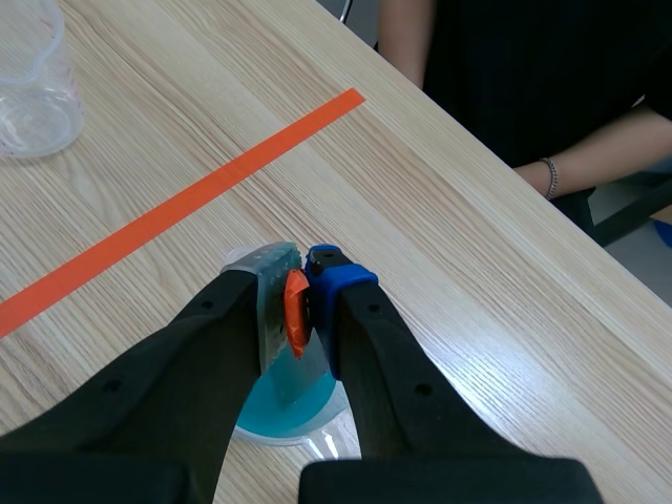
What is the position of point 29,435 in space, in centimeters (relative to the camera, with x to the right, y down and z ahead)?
(-4.2, 2.5, 5.4)

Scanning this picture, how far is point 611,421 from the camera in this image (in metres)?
0.33

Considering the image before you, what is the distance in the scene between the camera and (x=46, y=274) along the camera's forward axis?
271mm

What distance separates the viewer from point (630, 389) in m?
0.34

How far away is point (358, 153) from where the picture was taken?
37.9 centimetres

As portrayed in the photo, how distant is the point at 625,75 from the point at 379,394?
58.6cm

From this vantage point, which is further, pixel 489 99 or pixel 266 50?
pixel 489 99

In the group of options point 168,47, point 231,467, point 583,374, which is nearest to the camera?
point 231,467

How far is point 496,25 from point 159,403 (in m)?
0.58

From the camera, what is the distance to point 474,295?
0.34 metres

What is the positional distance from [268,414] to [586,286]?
1.010 feet

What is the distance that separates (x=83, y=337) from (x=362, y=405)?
0.807ft

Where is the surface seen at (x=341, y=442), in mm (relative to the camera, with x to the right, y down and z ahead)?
(0, 128, 272)

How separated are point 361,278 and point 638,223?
1.25m

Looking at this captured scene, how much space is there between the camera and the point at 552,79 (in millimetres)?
513

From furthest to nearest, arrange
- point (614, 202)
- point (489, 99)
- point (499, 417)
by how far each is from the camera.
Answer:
point (614, 202) → point (489, 99) → point (499, 417)

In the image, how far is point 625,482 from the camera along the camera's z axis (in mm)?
307

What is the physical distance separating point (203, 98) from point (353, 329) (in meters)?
0.34

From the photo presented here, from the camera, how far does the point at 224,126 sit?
0.36 meters

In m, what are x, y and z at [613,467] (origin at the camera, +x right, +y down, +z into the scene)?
(0.208, 0.167, 0.310)

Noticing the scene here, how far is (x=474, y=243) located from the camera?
36.8cm

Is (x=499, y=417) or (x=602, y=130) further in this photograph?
(x=602, y=130)

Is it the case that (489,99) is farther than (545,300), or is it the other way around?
(489,99)
